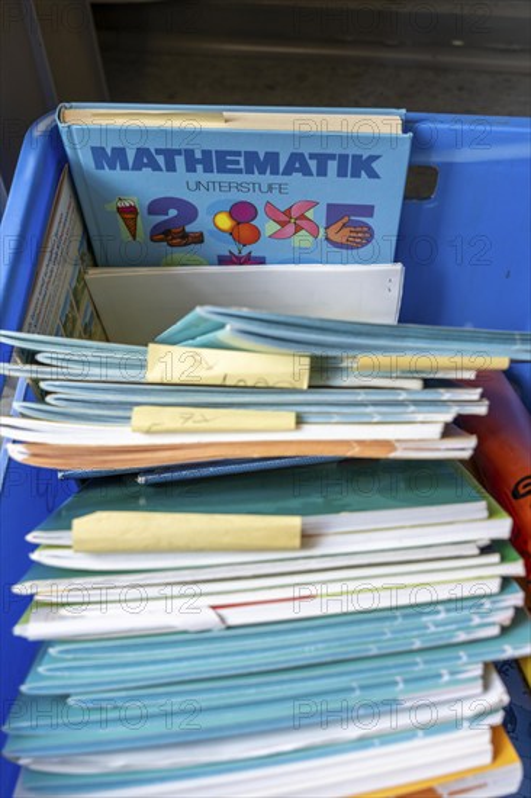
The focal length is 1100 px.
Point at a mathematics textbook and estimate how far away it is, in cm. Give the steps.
Pixel: (238, 182)
Opposite edges: (73, 176), (404, 187)
Apparent size = sqrt((404 - 73)^2 + (187 - 176)^2) = 331 px
True size: about 17.3 cm
Distance = focal length * true size / apparent size = 1100 * 17.3 / 331 = 57.5 cm
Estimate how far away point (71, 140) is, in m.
0.555
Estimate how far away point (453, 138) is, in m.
0.580
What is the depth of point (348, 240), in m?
0.595
